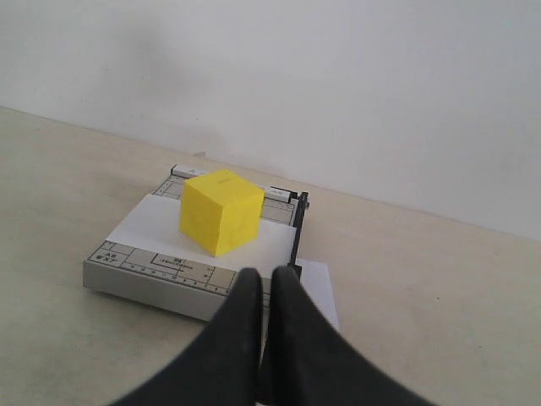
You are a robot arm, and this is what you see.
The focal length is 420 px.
1. Give me the depth of the yellow cube. Answer in centimeters.
39.4 cm
2. paper visible?
yes
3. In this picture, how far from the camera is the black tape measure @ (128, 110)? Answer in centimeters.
This image doesn't seem to have a black tape measure in it.
